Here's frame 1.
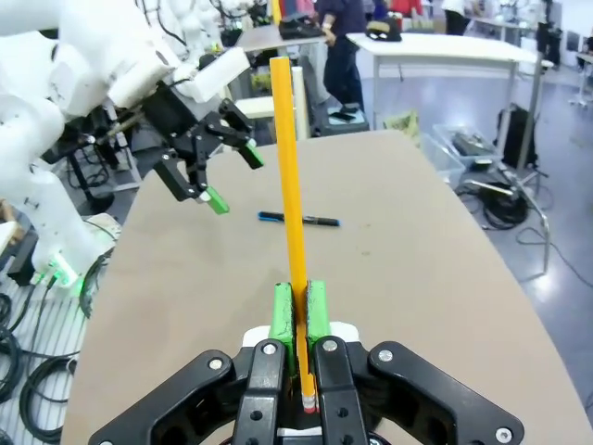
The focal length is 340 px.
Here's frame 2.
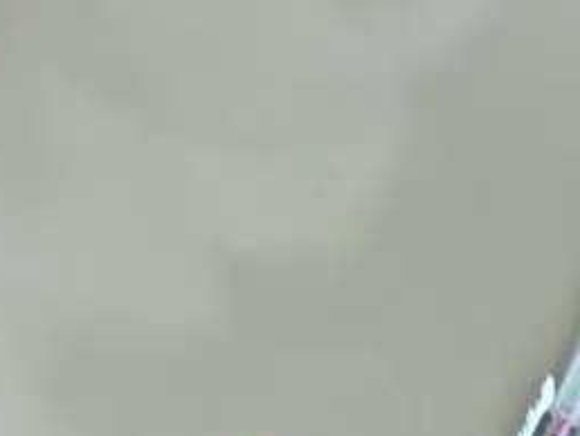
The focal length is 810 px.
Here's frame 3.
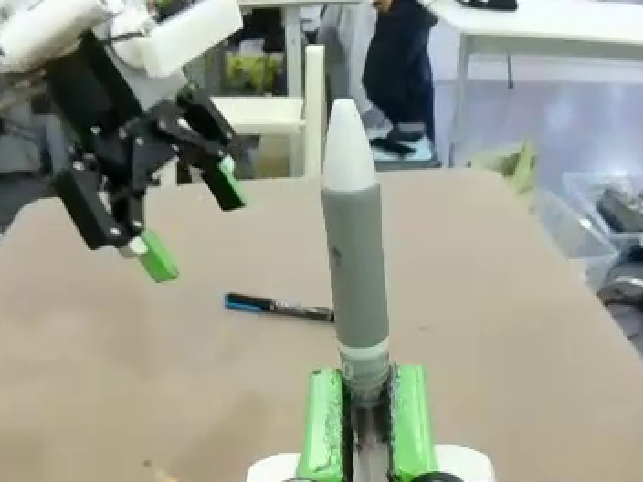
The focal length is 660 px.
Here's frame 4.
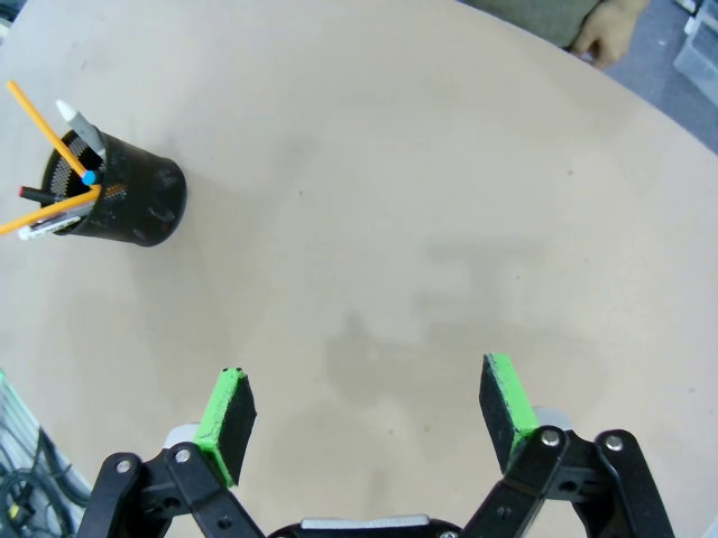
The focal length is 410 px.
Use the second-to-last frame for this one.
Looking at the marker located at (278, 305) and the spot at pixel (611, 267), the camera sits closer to the marker located at (278, 305).
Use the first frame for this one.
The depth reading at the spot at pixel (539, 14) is 1.031 meters.
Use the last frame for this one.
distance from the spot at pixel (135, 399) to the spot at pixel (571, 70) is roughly 0.468 meters
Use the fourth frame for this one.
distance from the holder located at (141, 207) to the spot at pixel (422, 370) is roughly 0.239 meters
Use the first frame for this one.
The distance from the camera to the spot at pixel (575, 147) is 2.271 meters.
